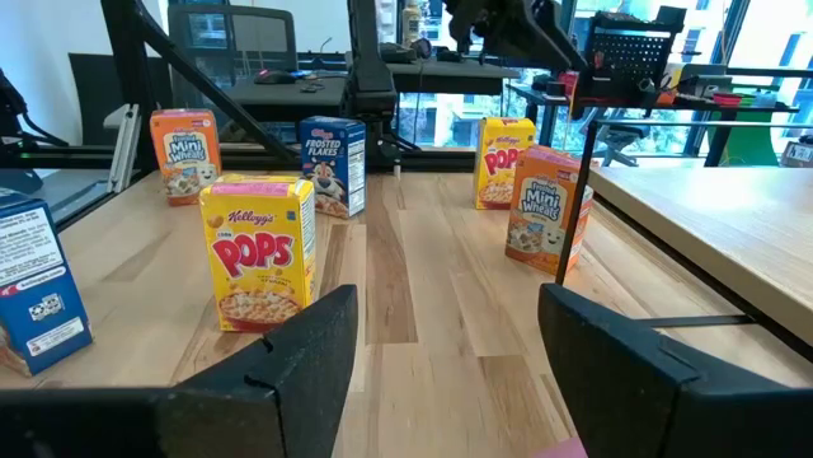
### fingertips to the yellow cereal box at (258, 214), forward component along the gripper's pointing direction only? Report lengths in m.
about 0.187 meters

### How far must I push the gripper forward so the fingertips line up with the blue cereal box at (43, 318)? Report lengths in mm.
about 150 millimeters

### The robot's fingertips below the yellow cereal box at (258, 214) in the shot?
yes

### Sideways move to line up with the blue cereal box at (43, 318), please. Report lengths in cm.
27.1 centimeters to the left

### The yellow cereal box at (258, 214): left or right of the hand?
left

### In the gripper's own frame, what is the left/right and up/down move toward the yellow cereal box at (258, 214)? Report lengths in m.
0.124 meters to the left, 0.039 meters down

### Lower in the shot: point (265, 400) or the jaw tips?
point (265, 400)

